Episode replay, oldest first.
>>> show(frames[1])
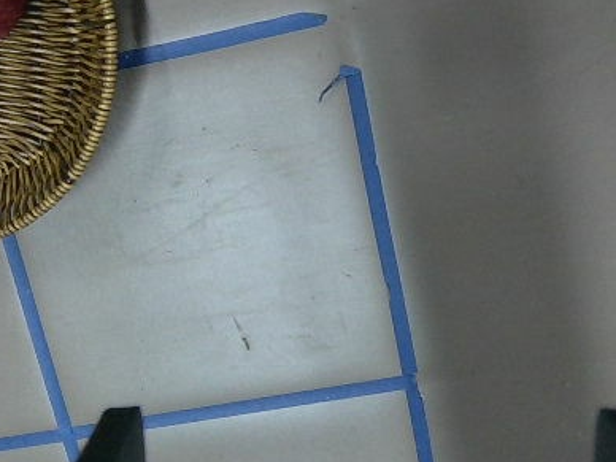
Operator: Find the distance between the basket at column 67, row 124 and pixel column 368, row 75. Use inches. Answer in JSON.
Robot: {"result_in": 7.2}
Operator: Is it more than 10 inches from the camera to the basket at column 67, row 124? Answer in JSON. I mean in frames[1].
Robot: {"result": true}
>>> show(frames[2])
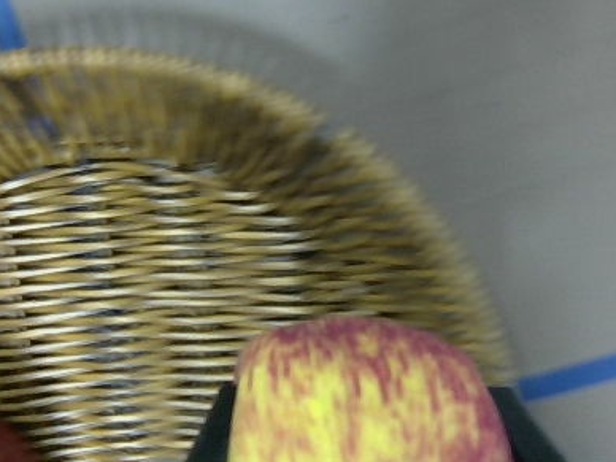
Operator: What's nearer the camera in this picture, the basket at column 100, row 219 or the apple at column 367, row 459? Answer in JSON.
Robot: {"result": "apple"}
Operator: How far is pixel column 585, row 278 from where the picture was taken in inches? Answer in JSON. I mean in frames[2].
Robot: {"result_in": 9.8}
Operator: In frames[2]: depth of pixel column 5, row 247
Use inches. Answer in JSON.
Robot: {"result_in": 9.4}
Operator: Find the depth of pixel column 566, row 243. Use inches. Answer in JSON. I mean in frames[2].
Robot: {"result_in": 9.6}
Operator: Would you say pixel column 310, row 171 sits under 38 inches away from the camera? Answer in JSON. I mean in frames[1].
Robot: {"result": true}
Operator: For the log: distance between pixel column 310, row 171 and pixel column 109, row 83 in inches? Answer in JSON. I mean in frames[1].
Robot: {"result_in": 5.1}
